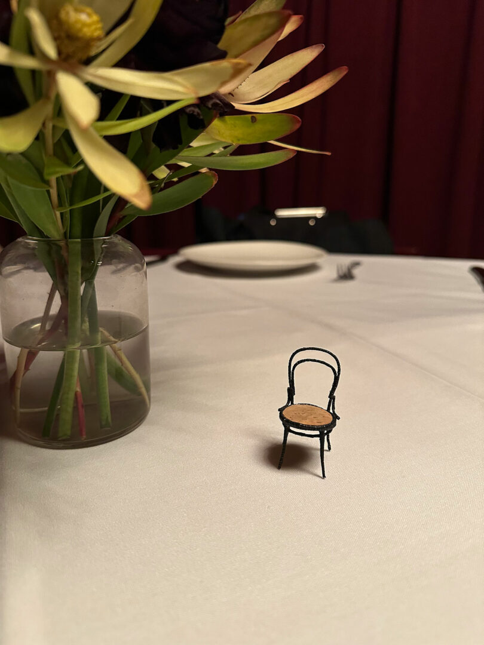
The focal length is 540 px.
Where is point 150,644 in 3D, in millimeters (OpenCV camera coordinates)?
(-41, 144, 242)

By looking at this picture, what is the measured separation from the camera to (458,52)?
2240mm

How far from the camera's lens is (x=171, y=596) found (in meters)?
0.27

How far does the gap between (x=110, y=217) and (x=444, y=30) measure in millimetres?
2340

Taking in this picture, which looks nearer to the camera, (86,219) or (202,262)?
(86,219)

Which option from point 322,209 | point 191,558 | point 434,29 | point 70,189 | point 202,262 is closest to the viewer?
point 191,558

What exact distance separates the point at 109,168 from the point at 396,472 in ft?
0.92

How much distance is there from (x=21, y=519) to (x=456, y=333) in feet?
1.86

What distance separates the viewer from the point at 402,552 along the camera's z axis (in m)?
0.30

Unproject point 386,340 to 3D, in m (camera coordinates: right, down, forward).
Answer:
(0.18, 0.02, 0.67)

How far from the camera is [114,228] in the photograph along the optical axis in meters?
0.41

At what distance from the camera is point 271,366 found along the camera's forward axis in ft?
1.93

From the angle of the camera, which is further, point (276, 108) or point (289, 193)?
point (289, 193)

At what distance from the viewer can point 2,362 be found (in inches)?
22.6

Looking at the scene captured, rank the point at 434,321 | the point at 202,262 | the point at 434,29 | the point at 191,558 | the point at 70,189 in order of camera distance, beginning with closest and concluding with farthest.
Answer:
the point at 191,558
the point at 70,189
the point at 434,321
the point at 202,262
the point at 434,29

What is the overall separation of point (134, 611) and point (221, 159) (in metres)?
0.29

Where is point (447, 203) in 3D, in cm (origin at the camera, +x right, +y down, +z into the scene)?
(92, -53, 243)

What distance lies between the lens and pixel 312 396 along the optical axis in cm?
52

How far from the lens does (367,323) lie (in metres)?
0.74

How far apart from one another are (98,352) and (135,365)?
0.04 metres

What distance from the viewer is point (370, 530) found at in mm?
321

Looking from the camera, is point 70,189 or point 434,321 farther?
point 434,321

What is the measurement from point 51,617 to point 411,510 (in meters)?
0.22
